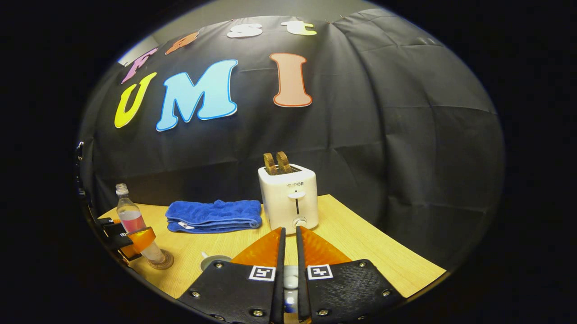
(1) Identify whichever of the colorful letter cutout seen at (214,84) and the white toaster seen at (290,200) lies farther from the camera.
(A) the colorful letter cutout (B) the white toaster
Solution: A
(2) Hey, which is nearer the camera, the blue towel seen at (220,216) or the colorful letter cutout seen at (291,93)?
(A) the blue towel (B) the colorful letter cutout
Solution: A
